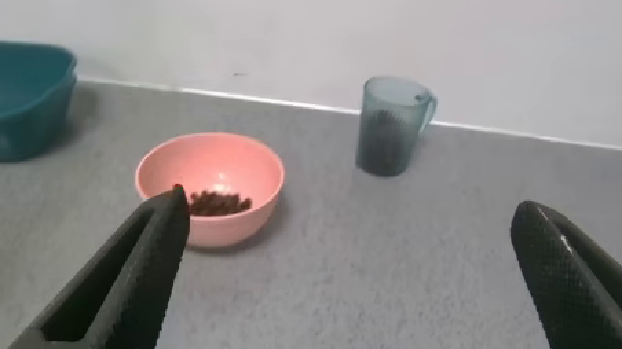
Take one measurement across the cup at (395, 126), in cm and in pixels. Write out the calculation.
Actual size ≈ 7.8 cm
Opposite edges: (361, 123), (423, 130)
Size in pixels = √((423 - 361)² + (130 - 123)²) = 62 px
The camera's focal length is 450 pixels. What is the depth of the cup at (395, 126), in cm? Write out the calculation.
Depth = focal length × actual size / size in pixels = 450 × 7.8 / 62 = 56.6 cm
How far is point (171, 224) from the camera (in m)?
0.11
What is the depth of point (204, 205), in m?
0.50
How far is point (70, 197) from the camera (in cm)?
51.5
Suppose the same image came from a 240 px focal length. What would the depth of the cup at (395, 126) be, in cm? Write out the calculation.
Depth = focal length × actual size / size in pixels = 240 × 7.8 / 62 = 30.2 cm
